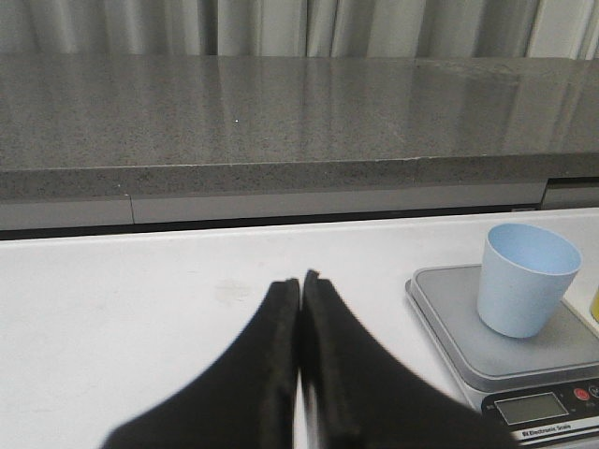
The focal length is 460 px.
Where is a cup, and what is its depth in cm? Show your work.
Position in the image: (522, 284)
Endpoints: (494, 329), (544, 229)
Size in the image = sqrt((544 - 494)^2 + (329 - 229)^2) = 112 px
Real size ≈ 10.1 cm
Distance = focal length * real size / size in the image = 460 * 10.1 / 112 = 41.5 cm
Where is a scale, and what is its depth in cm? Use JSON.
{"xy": [535, 383], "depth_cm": 38.7}
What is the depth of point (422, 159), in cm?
61.4
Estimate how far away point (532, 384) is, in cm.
38.7
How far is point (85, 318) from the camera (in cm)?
46.5
